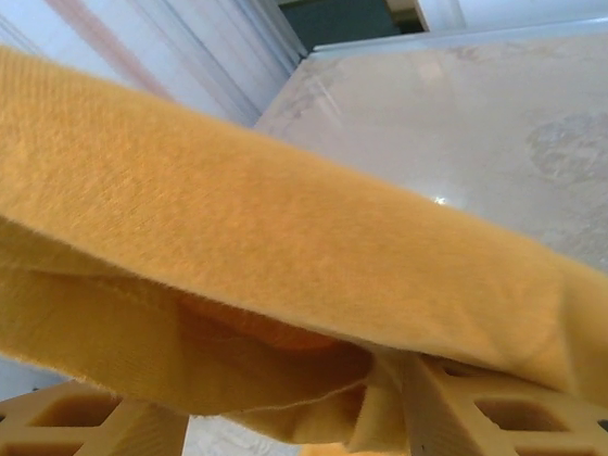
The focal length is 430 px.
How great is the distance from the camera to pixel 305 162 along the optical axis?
0.218 feet

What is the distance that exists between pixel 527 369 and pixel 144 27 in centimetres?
71.0

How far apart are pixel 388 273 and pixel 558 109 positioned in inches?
17.55

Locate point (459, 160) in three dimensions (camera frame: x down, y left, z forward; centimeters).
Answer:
(-7.2, -16.5, 45.3)

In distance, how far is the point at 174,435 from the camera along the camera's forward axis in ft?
0.277

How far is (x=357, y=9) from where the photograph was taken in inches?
95.93

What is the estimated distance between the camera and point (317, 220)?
64 mm

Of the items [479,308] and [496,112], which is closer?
[479,308]

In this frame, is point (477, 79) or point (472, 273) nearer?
point (472, 273)

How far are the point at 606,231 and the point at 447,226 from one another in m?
0.340

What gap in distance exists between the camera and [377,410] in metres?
0.105

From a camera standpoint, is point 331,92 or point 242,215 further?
point 331,92

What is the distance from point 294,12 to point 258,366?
10.620 feet

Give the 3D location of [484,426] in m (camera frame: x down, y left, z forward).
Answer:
(0.029, -0.027, 0.064)

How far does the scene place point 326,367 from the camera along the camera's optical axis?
0.320 ft

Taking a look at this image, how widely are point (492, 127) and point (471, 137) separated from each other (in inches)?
0.88

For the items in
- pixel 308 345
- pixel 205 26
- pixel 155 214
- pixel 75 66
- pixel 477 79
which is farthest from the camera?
pixel 205 26

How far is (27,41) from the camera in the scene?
0.544 metres

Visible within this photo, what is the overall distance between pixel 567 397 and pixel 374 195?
4.6 centimetres

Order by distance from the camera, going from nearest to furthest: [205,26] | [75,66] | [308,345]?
[308,345]
[75,66]
[205,26]

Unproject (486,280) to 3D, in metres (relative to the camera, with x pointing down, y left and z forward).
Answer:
(0.009, -0.030, 0.070)

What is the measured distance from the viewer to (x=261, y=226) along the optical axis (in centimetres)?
6.2

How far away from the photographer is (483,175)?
426 millimetres
